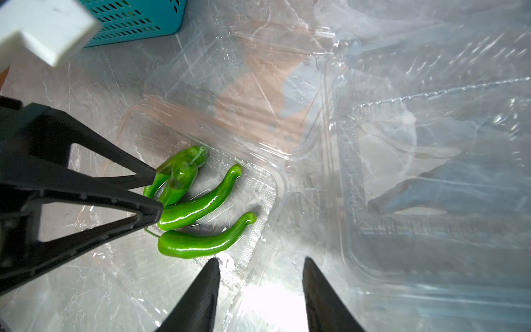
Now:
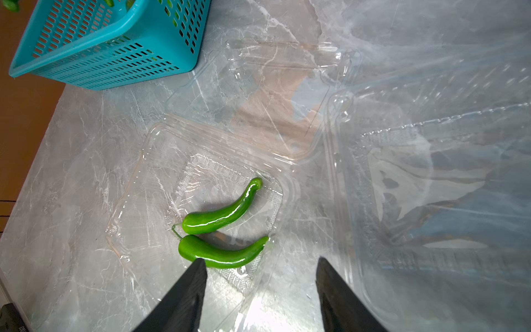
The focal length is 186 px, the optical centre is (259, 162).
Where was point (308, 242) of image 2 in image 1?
[295, 213]
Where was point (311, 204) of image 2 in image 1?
[300, 176]
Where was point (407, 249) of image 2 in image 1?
[388, 216]
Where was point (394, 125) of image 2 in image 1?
[384, 99]
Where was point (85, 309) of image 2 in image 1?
[57, 286]
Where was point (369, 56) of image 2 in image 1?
[364, 28]
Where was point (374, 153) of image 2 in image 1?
[363, 126]
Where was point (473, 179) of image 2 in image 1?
[451, 152]
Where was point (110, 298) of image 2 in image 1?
[85, 274]
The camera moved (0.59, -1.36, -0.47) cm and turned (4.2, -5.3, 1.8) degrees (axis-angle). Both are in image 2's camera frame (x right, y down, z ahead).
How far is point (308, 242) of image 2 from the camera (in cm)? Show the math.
In image 1: (295, 213)
Lens distortion: small
Corrected for the turn = (295, 213) rotated by (-4.2, 5.3, -1.8) degrees = (316, 228)
Shift in y = 228 - 242 = -14 px
Pixels from centre = 228 - 162 = 66 px
Depth = (focal length * move down - pixels from centre * move ahead) / shift = (186 * (-1.36) - 66 * (-0.47)) / (-14) = (-252.96 - (-31.02)) / (-14) = -221.94 / (-14) = 15.9 cm
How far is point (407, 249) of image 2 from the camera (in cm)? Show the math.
In image 1: (388, 216)
Lens distortion: small, but non-square pixels can throw off triangulation
Estimated depth: about 13.9 cm
